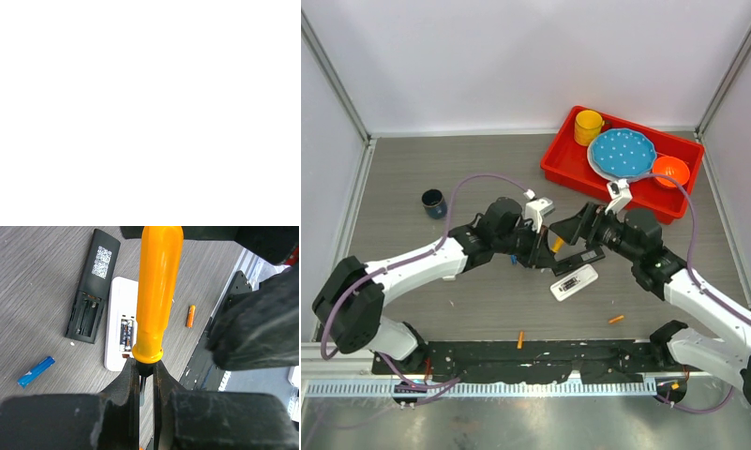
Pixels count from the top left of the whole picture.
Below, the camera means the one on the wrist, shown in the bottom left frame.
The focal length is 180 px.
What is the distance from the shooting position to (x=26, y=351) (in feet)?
0.680

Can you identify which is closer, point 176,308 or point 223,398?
point 223,398

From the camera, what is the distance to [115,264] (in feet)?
0.885

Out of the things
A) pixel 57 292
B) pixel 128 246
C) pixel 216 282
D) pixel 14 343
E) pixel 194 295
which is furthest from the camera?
pixel 216 282

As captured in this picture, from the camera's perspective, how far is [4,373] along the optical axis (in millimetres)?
196

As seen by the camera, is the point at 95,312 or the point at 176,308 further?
the point at 176,308

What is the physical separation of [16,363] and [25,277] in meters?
0.099

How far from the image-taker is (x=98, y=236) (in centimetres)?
24.2

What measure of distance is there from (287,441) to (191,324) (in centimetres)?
32.0

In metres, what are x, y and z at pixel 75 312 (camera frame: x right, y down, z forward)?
(-0.093, -0.032, 0.227)

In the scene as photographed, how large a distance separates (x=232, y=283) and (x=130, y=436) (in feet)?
1.460

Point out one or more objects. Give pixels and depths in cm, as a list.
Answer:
- screwdriver (156,291): 8.3 cm
- blue battery (36,371): 20.4 cm
- bench (37,296): 21.4 cm

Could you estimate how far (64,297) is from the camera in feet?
0.756

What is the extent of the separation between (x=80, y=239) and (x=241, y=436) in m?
0.281

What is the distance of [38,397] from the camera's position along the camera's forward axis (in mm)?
33

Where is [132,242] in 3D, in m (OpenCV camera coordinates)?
(-0.028, -0.152, 0.286)

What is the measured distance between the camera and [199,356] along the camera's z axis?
366 mm

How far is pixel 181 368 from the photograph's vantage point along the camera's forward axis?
1.113 feet
